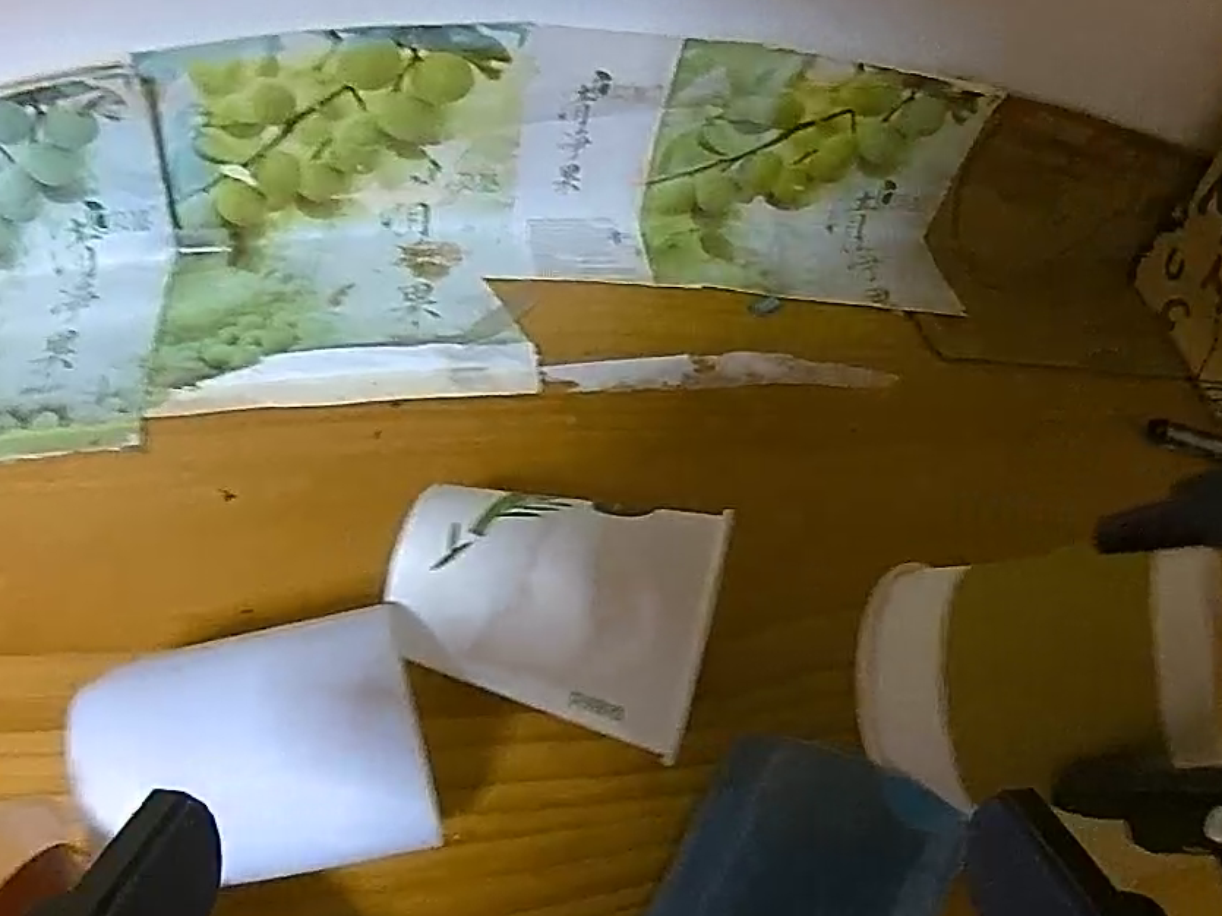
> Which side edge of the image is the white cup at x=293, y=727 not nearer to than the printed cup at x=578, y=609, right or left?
right
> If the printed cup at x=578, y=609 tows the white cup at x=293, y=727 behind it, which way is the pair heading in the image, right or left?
right
